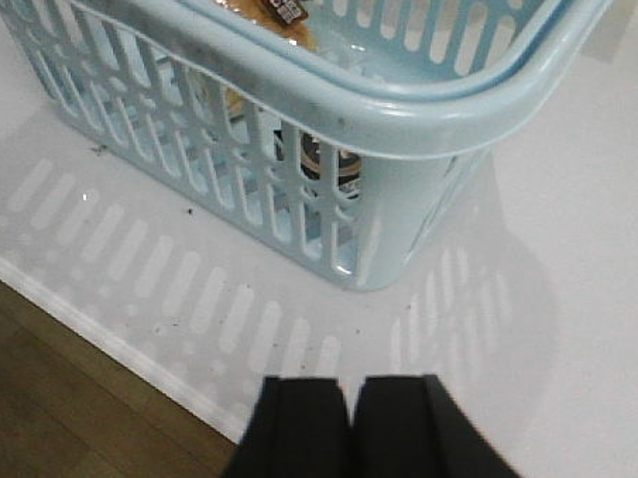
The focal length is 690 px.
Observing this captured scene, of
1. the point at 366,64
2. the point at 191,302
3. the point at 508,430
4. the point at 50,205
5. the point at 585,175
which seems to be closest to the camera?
the point at 508,430

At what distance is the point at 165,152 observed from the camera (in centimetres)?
40.6

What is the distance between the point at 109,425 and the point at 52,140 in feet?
2.630

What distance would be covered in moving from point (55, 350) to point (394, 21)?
0.950 m

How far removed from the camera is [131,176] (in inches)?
16.90

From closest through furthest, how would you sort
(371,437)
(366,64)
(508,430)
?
(371,437) → (508,430) → (366,64)

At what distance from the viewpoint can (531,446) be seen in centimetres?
35.0

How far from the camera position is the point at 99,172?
1.411 feet

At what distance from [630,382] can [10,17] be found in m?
0.376

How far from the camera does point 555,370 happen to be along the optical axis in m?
0.373

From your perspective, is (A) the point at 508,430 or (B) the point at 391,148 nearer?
(B) the point at 391,148

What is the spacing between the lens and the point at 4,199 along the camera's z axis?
41.7cm

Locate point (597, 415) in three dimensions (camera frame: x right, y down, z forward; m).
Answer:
(0.145, 0.092, 0.360)

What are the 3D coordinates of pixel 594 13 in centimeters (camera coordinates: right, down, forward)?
(10.3, -8.4, 25.9)

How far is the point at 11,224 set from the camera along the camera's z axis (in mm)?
408

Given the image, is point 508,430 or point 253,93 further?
point 508,430

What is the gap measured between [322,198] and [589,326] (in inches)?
7.10

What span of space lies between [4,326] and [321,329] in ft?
3.302

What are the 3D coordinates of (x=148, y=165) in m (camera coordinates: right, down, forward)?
(-0.100, -0.043, 0.413)

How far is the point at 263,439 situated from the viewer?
96 millimetres

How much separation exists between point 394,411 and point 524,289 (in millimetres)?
316

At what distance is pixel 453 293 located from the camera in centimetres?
39.6
